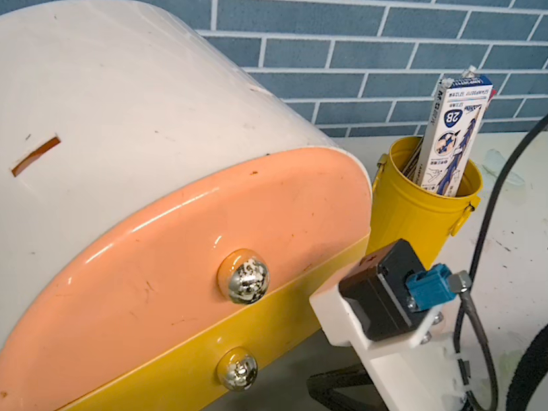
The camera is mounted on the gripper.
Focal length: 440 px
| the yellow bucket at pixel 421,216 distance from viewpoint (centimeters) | 44 |
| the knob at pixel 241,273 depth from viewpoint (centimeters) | 19 |
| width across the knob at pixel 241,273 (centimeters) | 2 |
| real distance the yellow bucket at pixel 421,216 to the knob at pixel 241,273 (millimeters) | 302 |
